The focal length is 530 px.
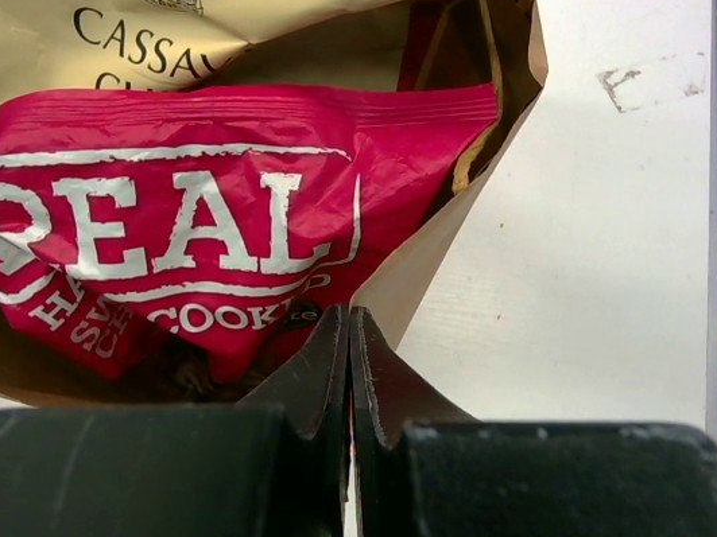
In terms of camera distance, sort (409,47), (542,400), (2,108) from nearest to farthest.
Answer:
(2,108) → (409,47) → (542,400)

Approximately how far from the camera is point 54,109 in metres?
0.15

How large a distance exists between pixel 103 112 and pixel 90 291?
0.07 m

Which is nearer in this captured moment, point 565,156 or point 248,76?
point 248,76

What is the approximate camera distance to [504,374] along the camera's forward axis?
43.3cm

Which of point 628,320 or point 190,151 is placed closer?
point 190,151

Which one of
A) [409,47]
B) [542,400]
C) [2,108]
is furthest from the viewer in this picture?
[542,400]

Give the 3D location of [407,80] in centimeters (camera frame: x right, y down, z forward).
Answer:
(1.8, -7.0, 19.6)

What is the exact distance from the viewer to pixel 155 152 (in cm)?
15.3

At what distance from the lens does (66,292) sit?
7.00 inches

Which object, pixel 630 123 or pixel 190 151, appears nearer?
pixel 190 151

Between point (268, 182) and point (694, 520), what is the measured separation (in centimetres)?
14.2

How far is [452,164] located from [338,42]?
2.48 inches

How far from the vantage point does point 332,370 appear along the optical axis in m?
0.10

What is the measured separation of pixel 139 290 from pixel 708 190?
49.4 centimetres

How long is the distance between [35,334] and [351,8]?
5.77 inches

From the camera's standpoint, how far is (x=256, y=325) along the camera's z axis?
0.590 feet

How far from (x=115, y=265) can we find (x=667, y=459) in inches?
6.41

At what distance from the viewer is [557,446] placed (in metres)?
0.03

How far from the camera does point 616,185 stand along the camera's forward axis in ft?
1.54

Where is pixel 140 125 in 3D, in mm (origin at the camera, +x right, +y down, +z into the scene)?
(-63, -41, 151)

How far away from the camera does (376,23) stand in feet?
0.60

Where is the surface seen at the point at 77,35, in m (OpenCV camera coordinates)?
(-0.085, -0.070, 0.156)
